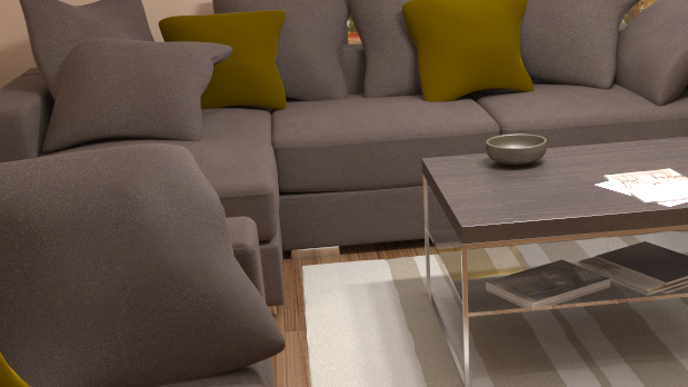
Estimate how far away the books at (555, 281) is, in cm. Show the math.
Endpoints: (485, 288), (609, 280)
True size ≈ 41.3 cm
Size in the image = √((609 - 485)² + (288 - 280)²) = 124 px
Focal length ≈ 990 px
Depth = focal length · true size / size in the image = 990 · 41.3 / 124 = 329.7 cm
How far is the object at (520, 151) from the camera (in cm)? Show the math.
Endpoints: (485, 147), (547, 147)
True size ≈ 22.4 cm
Size in the image = 547 - 485 = 62 px
Depth = focal length · true size / size in the image = 990 · 22.4 / 62 = 357.7 cm
